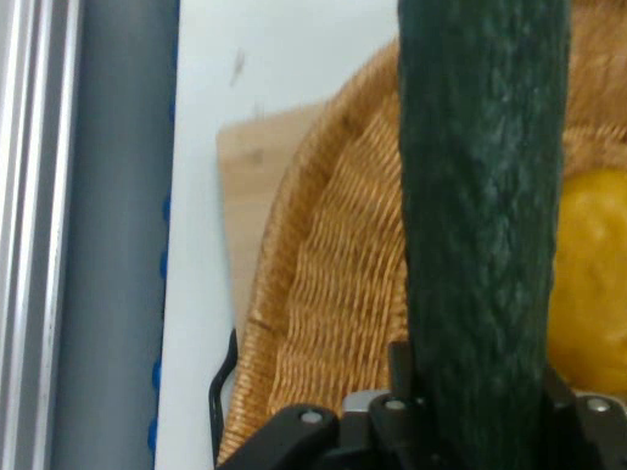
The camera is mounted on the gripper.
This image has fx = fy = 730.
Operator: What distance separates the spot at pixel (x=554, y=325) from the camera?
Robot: 0.299 m
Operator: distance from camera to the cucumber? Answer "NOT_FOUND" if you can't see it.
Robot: 0.131 m
